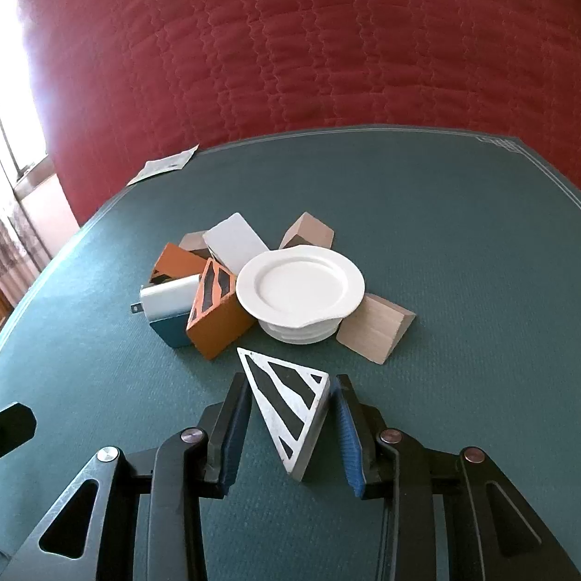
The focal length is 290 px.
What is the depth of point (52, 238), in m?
1.397
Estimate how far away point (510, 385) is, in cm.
10.7
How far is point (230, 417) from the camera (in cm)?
9.0
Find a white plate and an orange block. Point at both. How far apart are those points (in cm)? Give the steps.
White plate: at (300, 286), depth ≈ 15.0 cm
Orange block: at (217, 319), depth ≈ 14.7 cm
Difference in the image plane ≈ 4.6 cm
Depth difference = 15.0 - 14.7 = 0.3 cm
Total distance = sqrt(difference in the image plane^2 + depth difference^2) = sqrt(4.6^2 + 0.3^2) = 4.6 cm
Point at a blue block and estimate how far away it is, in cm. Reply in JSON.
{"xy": [171, 328], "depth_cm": 15.5}
